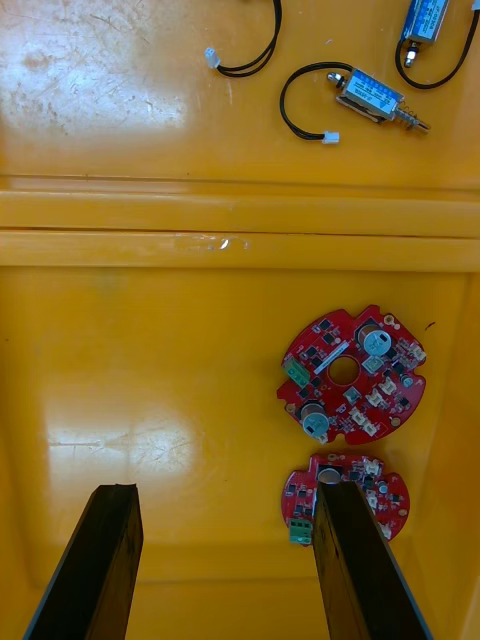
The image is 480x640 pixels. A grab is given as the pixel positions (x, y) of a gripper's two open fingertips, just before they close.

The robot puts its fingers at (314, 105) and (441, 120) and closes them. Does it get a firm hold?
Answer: Yes

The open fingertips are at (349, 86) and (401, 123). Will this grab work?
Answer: No

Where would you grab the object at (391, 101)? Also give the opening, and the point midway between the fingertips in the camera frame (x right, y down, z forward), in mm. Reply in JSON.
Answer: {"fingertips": [[359, 138], [392, 70]], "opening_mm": 36, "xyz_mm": [77, -109, 207]}

